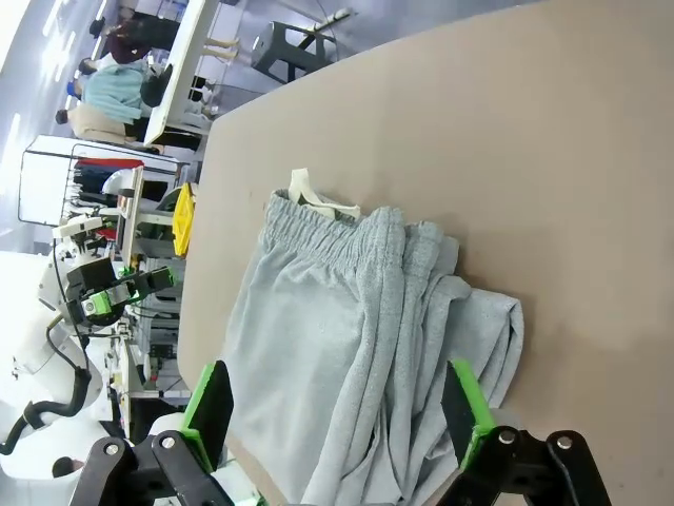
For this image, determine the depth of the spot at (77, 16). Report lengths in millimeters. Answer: 4009 millimetres
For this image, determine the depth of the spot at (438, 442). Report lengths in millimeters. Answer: 222 millimetres
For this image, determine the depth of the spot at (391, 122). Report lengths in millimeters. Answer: 334 millimetres
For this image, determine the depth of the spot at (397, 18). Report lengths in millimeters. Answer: 1643 millimetres
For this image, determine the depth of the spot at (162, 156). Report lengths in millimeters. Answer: 4199 millimetres
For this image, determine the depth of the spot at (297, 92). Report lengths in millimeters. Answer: 491 millimetres
